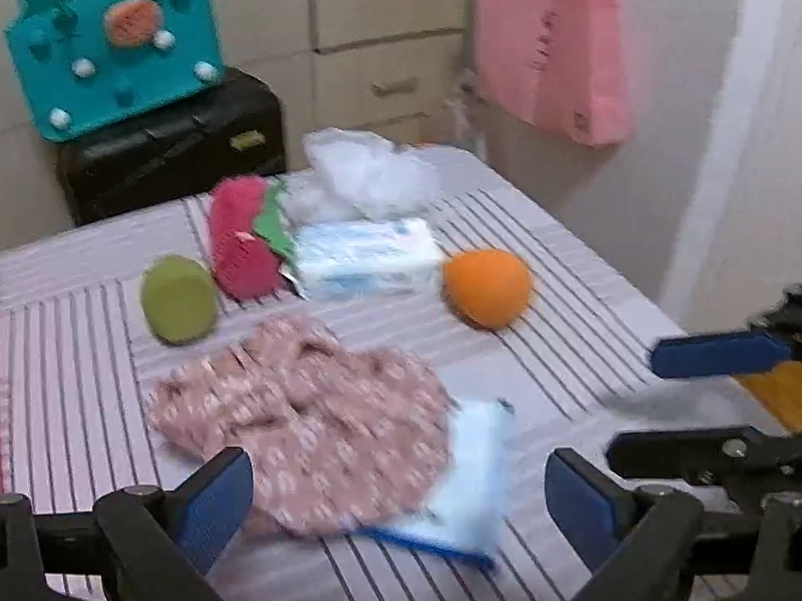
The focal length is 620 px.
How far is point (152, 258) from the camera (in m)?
0.36
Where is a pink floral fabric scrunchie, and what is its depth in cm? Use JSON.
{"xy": [346, 437], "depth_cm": 21.1}
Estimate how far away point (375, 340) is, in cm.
31.4
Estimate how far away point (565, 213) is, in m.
1.11
